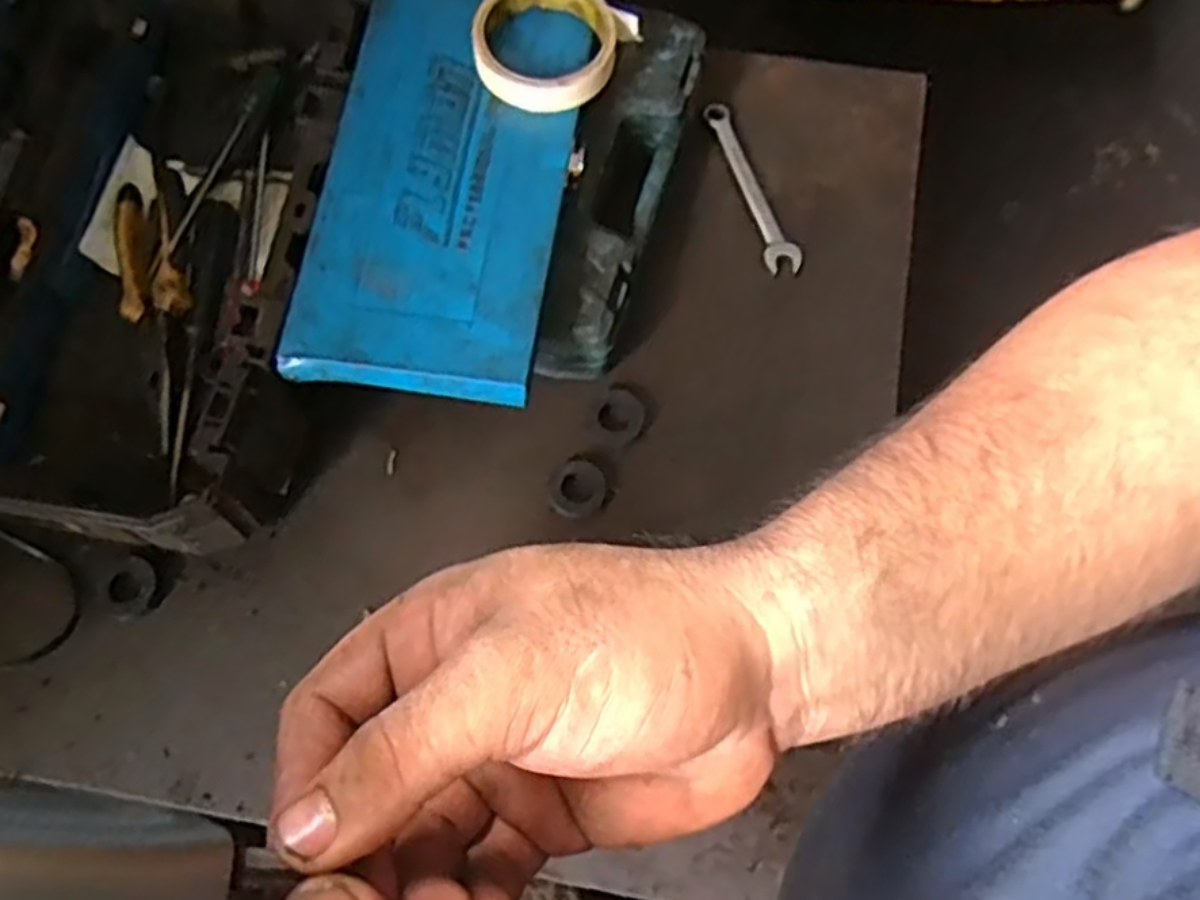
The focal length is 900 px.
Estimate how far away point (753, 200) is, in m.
0.64
